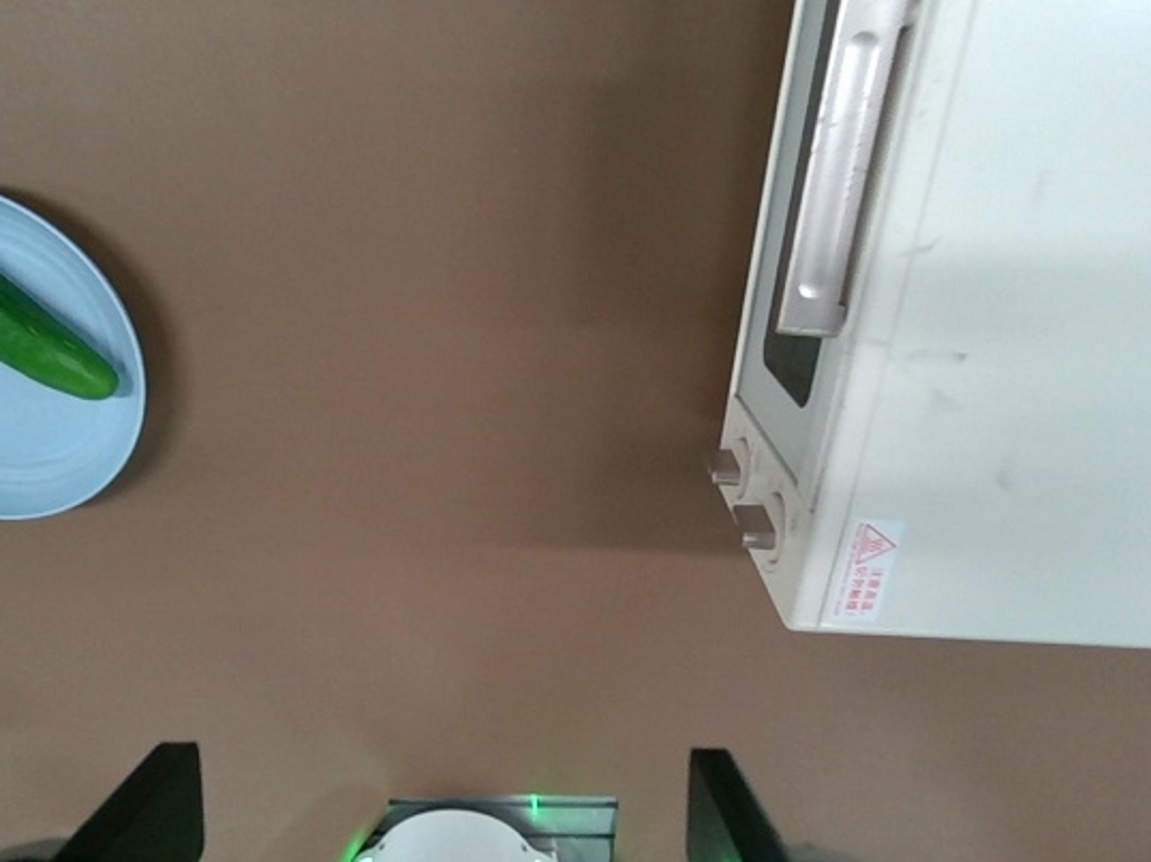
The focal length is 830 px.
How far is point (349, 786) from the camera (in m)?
0.712
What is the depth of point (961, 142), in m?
0.302
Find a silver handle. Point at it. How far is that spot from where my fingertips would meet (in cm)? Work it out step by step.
Where the fingertips would meet: at (460, 748), depth ≈ 15.5 cm
Silver handle: at (871, 16), depth ≈ 30.0 cm
Ahead = object depth - fingertip depth = 30.0 - 15.5 = 14.5 cm
Right of the fingertips ≈ 14.2 cm
Down from the fingertips ≈ -21.8 cm
Distance = √(ahead² + right² + down²) = √(14.5² + 14.2² + (-21.8)²) = 29.8 cm
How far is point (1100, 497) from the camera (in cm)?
36.4
